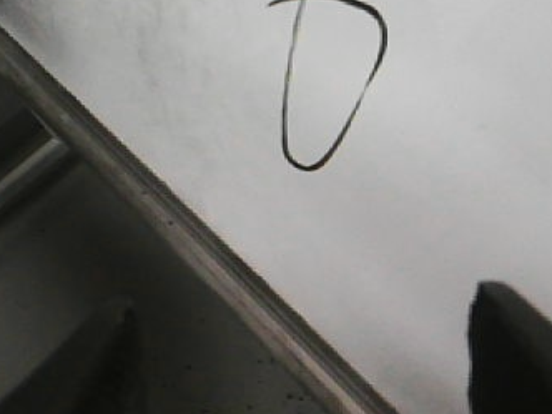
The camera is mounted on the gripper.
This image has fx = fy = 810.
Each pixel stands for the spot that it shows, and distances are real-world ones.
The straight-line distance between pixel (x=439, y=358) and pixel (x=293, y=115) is 91 millimetres.
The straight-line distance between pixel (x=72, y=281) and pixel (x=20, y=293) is 99 millimetres.
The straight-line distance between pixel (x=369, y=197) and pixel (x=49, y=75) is 188 millimetres.
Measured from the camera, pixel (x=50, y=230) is 1441 millimetres away.
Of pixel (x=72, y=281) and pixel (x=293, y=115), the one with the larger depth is pixel (x=72, y=281).
